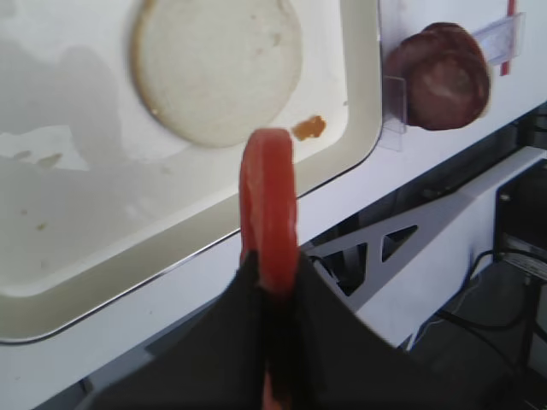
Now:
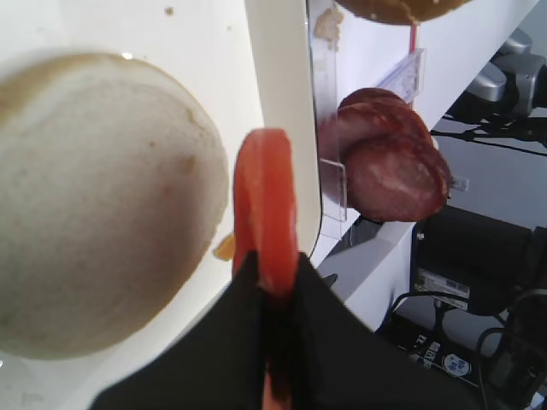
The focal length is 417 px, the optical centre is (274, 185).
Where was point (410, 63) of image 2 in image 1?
[505, 23]
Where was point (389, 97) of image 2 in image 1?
[454, 27]
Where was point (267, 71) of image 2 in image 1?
out of view
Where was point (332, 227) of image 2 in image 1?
[392, 139]
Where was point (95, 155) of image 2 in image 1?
[219, 10]
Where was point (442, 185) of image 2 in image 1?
[479, 88]
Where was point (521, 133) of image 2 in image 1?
out of view
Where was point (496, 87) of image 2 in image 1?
out of view
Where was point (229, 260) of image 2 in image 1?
[304, 140]
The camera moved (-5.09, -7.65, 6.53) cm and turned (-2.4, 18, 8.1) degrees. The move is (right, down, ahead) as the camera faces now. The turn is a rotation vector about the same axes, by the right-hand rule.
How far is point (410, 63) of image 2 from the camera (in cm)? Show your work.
Match in image 1: (505, 23)
Lens distortion: small
With the camera's turn undone = (505, 23) rotated by (2.4, -18, -8.1) degrees = (335, 1)
Shift in x = 335 − 410 = -75 px
Pixels from centre = 335 − 274 = 61 px
Depth = (focal length × move right − pixels from centre × move ahead) ÷ shift = (417 × (-5.09) − 61 × 6.53) ÷ (-75) = (-2122.53 − 398.33) ÷ (-75) = -2520.86 ÷ (-75) = 33.6 cm
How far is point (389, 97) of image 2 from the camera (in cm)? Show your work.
Match in image 1: (454, 27)
Lens distortion: small
With the camera's turn undone = (454, 27) rotated by (2.4, -18, -8.1) degrees = (292, 5)
Shift in x = 292 − 389 = -97 px
Pixels from centre = 292 − 274 = 18 px
Depth = (focal length × move right − pixels from centre × move ahead) ÷ shift = (417 × (-5.09) − 18 × 6.53) ÷ (-97) = (-2122.53 − 117.54) ÷ (-97) = -2240.07 ÷ (-97) = 23.1 cm
